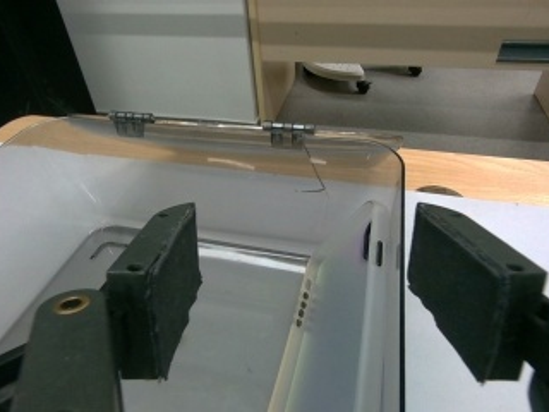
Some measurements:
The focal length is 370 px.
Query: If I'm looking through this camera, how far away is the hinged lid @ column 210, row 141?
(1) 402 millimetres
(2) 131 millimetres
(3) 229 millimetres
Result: 3
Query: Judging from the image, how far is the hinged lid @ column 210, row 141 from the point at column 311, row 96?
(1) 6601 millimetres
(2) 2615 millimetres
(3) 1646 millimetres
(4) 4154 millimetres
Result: 3
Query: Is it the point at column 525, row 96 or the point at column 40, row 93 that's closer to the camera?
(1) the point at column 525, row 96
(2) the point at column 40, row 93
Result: 2
